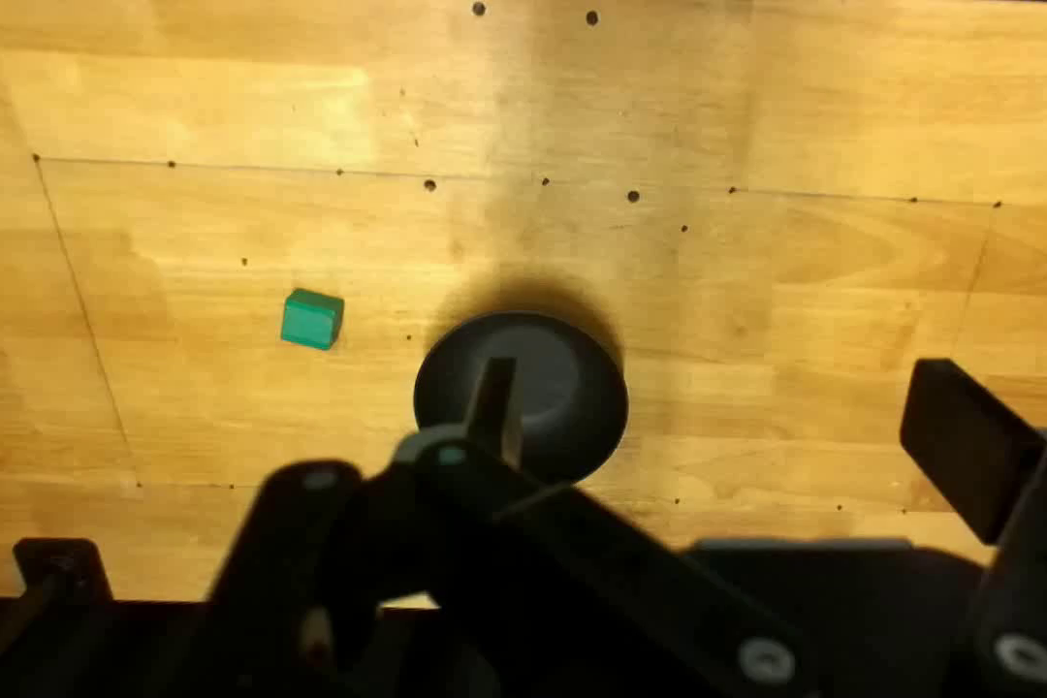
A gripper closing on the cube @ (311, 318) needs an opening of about 3.8 centimeters.
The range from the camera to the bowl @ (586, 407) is 50.9 centimeters.
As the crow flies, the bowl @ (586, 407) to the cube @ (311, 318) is 19.6 centimeters.
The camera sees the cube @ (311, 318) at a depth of 47.4 centimeters.
